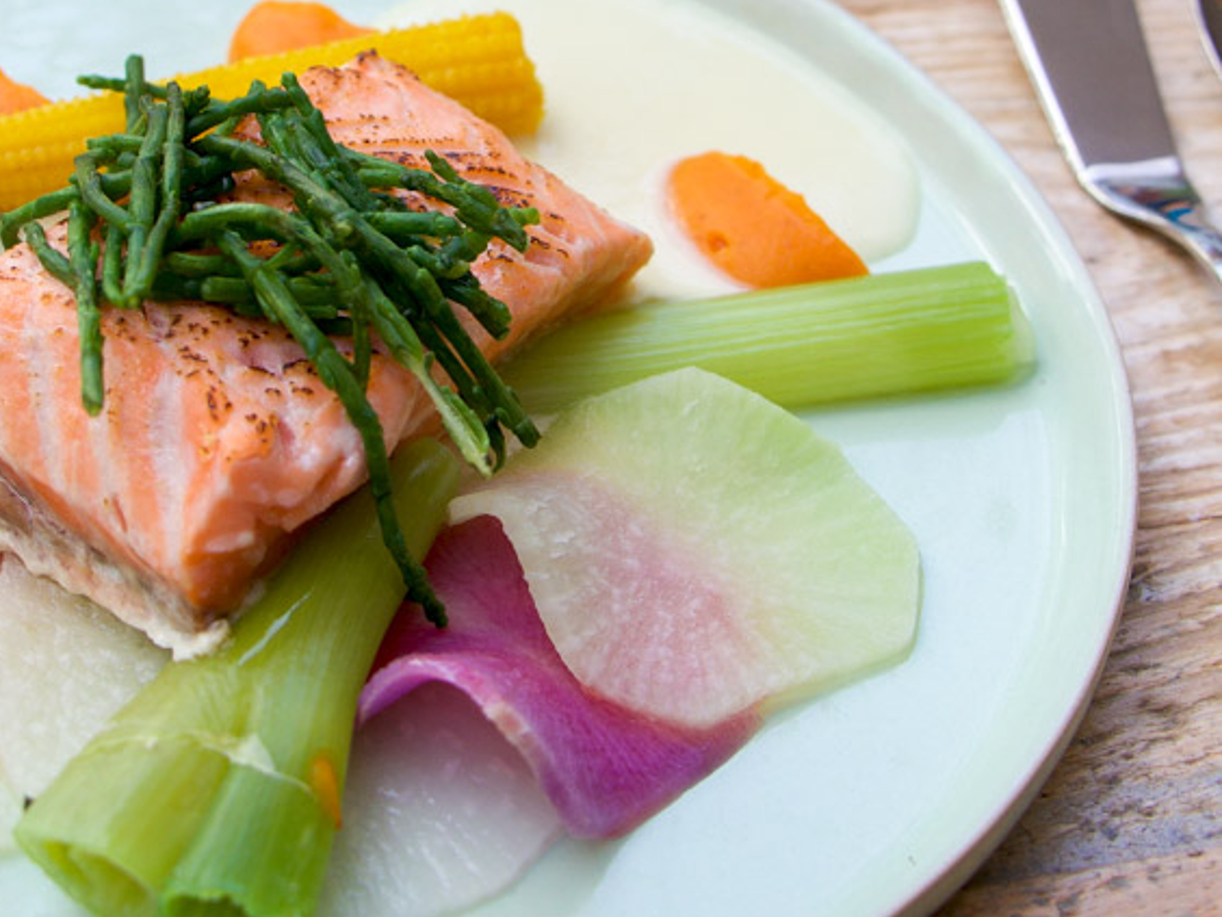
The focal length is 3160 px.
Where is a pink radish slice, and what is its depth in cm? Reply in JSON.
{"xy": [538, 694], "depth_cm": 43.7}
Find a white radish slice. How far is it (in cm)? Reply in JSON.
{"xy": [703, 551], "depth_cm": 46.6}
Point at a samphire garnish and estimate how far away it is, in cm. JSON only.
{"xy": [291, 256], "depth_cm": 46.5}
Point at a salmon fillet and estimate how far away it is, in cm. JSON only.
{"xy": [215, 391], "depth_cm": 45.4}
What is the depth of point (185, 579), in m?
0.443
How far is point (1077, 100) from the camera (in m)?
0.600
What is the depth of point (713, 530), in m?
0.470
